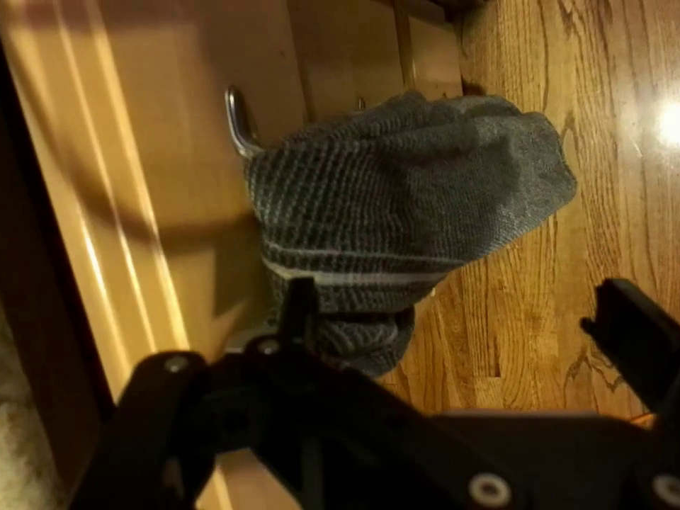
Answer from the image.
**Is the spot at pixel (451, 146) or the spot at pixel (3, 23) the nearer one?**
the spot at pixel (3, 23)

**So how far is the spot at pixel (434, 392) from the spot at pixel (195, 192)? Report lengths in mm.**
1045 mm

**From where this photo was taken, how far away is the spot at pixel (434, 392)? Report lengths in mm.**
1136 mm

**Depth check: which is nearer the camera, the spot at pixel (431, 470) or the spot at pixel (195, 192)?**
the spot at pixel (431, 470)

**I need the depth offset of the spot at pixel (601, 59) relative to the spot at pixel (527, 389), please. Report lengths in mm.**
-216 mm

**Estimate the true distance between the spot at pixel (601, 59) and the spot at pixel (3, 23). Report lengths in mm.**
901 mm

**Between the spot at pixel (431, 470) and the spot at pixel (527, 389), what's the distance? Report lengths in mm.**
1073 mm

